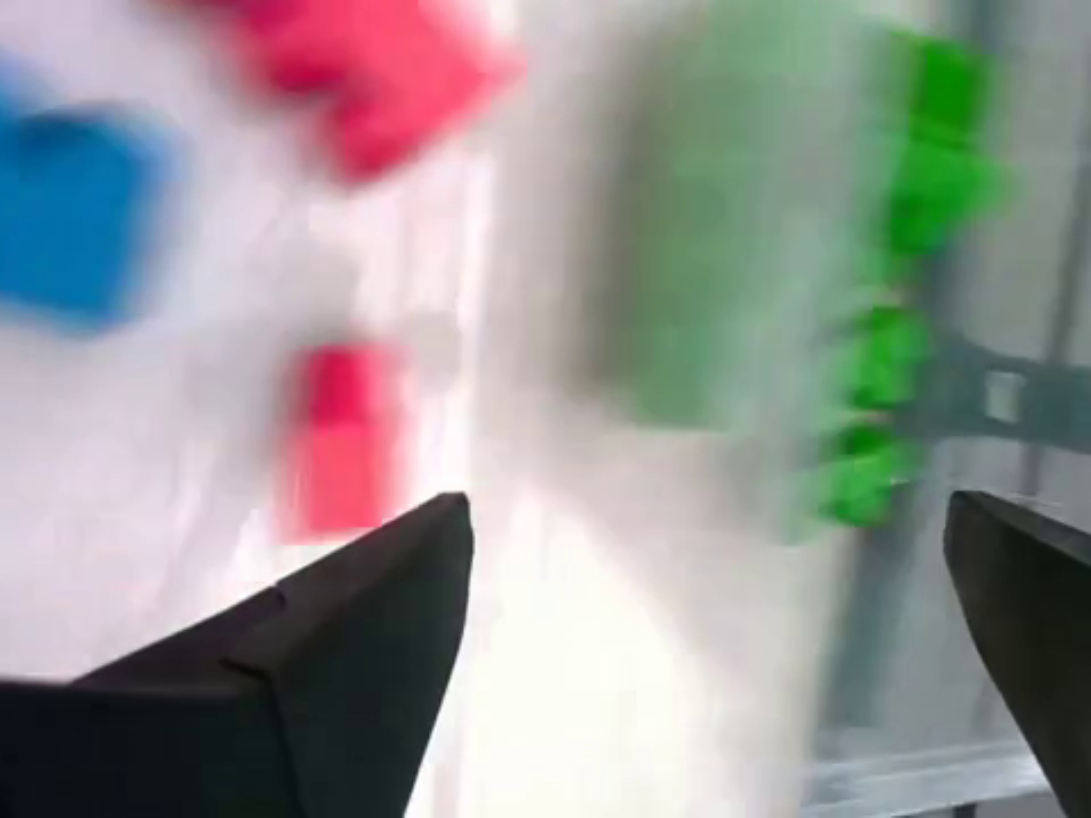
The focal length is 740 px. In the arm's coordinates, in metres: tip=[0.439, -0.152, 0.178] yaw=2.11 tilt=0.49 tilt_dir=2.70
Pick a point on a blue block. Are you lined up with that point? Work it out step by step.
Blue block: pixel (32, 180)
Where the gripper would land: (468, 423)
Gap right in the picture ≈ -0.116 m
Gap up in the picture ≈ 0.069 m
Picture right, in the arm's axes = (cos(yaw), sin(yaw)) = (cos(2.11), sin(2.11)) = (-0.513, 0.858)
Picture up, in the arm's axes = (-sin(yaw), cos(yaw)) = (-0.858, -0.513)
Move = gap right × picture right + gap up × picture up = -0.116 × (-0.513, 0.858) + 0.069 × (-0.858, -0.513) = (0.000, -0.135) m
Target = tip + move = (0.439, -0.152) + (0.000, -0.135) = (0.439, -0.287) m
Distance to move = √(0.000² + (-0.135)²) = 0.135 m
Lined up (within 0.02 m)? 0.135 ≥ 0.02, so no
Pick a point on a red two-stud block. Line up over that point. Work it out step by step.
Red two-stud block: pixel (346, 421)
Where the gripper would land: (468, 423)
Gap right in the picture ≈ -0.043 m
Gap up in the picture ≈ 0.006 m
Picture right, in the arm's axes = (cos(yaw), sin(yaw)) = (cos(2.11), sin(2.11)) = (-0.513, 0.858)
Picture up, in the arm's axes = (-sin(yaw), cos(yaw)) = (-0.858, -0.513)
Move = gap right × picture right + gap up × picture up = -0.043 × (-0.513, 0.858) + 0.006 × (-0.858, -0.513) = (0.017, -0.040) m
Target = tip + move = (0.439, -0.152) + (0.017, -0.040) = (0.456, -0.192) m
Distance to move = √(0.017² + (-0.040)²) = 0.043 m
Lined up before the move (within 0.02 m)? 0.043 ≥ 0.02, so no
